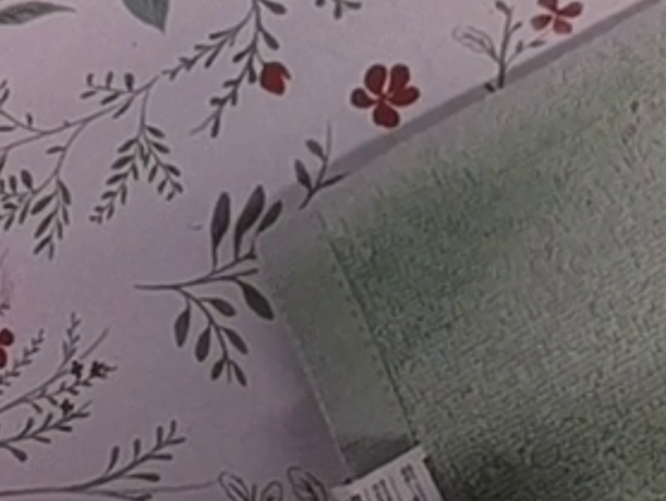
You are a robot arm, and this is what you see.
Need depth of the spot at (257, 348) from the camera.
Approximately 0.187 metres.
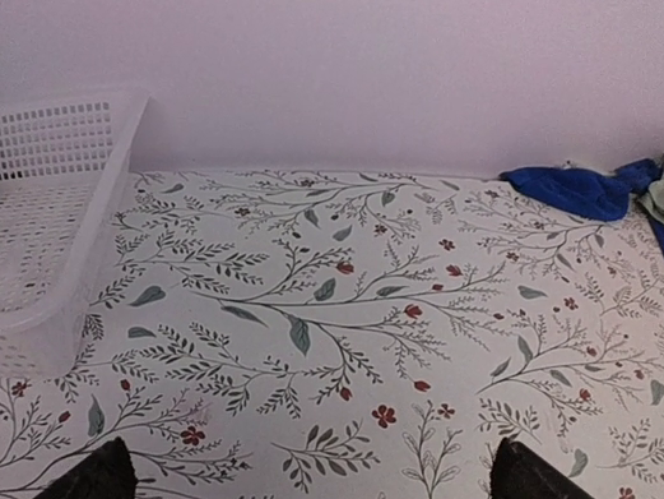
Need depth of the spot at (98, 162) from the camera.
Approximately 0.451 metres.
